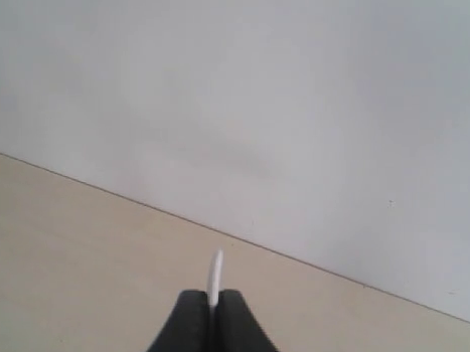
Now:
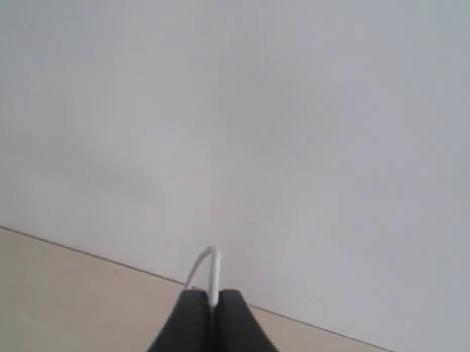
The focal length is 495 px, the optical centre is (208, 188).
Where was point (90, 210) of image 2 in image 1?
[208, 182]
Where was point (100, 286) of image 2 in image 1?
[216, 259]
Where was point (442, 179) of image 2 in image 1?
out of view
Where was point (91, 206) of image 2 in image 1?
[209, 178]
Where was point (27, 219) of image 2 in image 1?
[146, 190]
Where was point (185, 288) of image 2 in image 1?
[305, 266]
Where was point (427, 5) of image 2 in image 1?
out of view
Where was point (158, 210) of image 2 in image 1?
[281, 184]
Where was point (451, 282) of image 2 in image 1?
out of view
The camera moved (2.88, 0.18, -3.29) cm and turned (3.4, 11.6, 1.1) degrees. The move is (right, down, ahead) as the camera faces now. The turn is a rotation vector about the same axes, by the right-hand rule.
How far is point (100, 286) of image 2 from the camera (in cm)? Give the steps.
Same point in image 1: (216, 259)
Lens distortion: small
Without the rotation = (216, 259) rotated by (-3.4, -11.6, -1.1) degrees = (116, 292)
Disparity in x = 116 − 100 = 16 px
Pixels from centre = 116 − 208 = -92 px
Depth = (focal length × move right − pixels from centre × move ahead) ÷ disparity = (495 × 2.88 − (-92) × (-3.29)) ÷ 16 = (1425.6 − 302.68) ÷ 16 = 1122.92 ÷ 16 = 70.2 cm
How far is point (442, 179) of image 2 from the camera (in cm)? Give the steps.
Same point in image 1: out of view, so can't triangulate
Depth ≈ 44.3 cm
